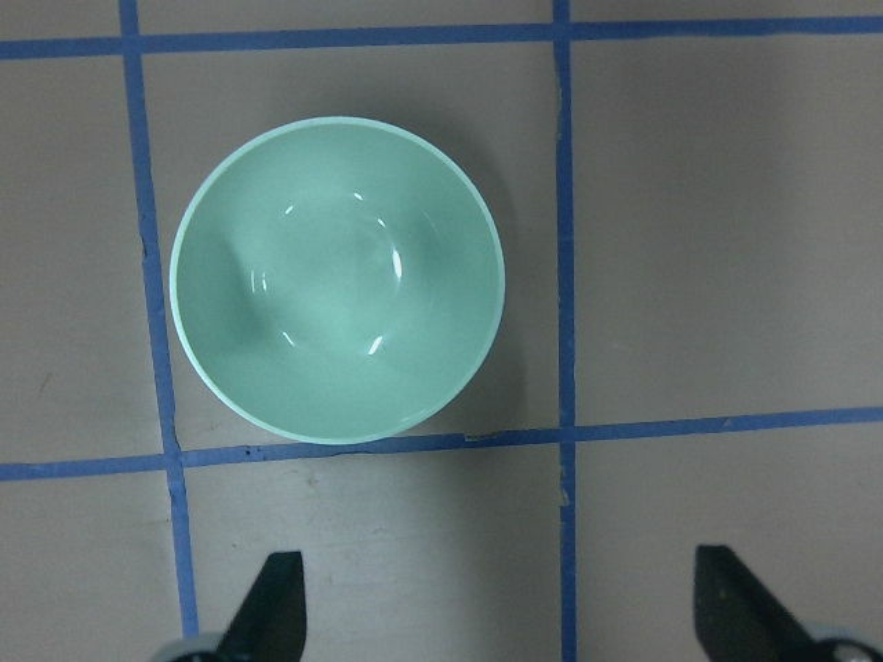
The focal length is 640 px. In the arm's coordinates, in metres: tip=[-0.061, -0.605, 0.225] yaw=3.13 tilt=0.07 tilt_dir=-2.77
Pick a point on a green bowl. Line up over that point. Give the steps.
Green bowl: pixel (338, 282)
Where the gripper would land: (443, 395)
Error right in the picture ≈ -0.059 m
Error up in the picture ≈ 0.070 m
Picture right, in the arm's axes = (cos(yaw), sin(yaw)) = (cos(3.13), sin(3.13)) = (-1.000, 0.012)
Picture up, in the arm's axes = (-sin(yaw), cos(yaw)) = (-0.012, -1.000)
Move = error right × picture right + error up × picture up = -0.059 × (-1.000, 0.012) + 0.070 × (-0.012, -1.000) = (0.058, -0.071) m
New position = tip + move = (-0.061, -0.605) + (0.058, -0.071) = (-0.003, -0.676) m
Distance to move = √(0.058² + (-0.071)²) = 0.092 m
Lined up before the move (within 0.02 m)? 0.092 ≥ 0.02, so no
